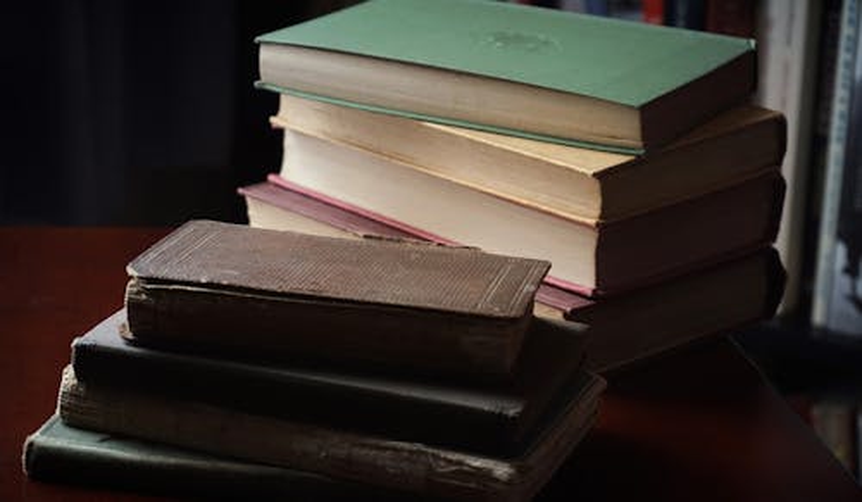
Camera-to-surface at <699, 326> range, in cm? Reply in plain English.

102.7 cm or so.

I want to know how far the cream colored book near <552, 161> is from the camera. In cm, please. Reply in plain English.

It's roughly 96.8 cm from the lens.

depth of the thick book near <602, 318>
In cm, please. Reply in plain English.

The thick book near <602, 318> sits about 97.8 cm away.

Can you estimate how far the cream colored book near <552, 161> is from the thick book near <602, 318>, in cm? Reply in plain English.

That's roughly 6.7 cm.

